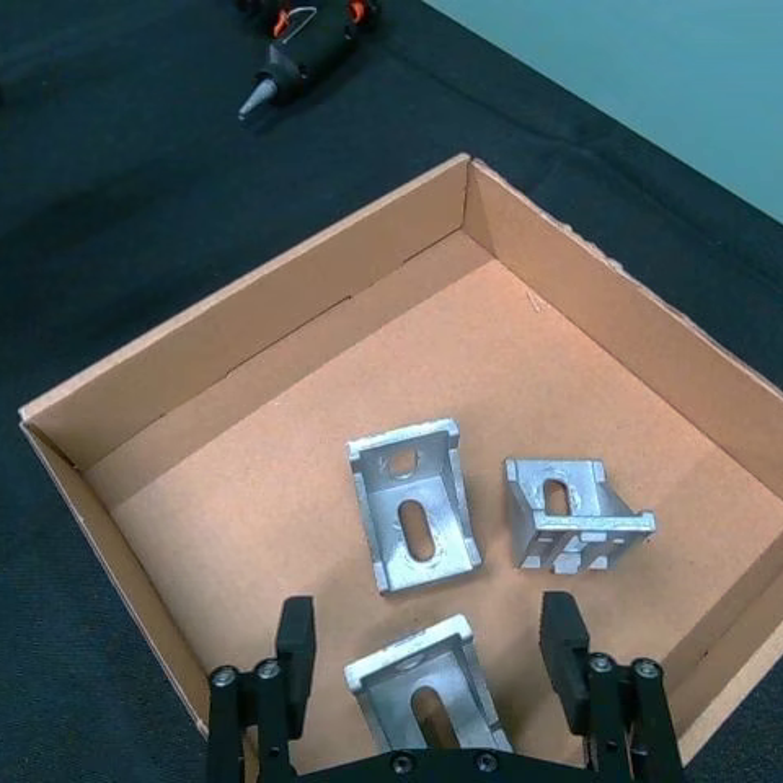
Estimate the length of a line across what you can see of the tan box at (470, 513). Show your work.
Physical size ≈ 20.4 cm
Endpoints: (177, 687), (734, 358)
Size in pixels = √((734 − 177)² + (687 − 358)²) = 647 px
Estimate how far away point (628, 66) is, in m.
0.608
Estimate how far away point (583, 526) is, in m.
0.181
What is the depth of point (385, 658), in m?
0.164
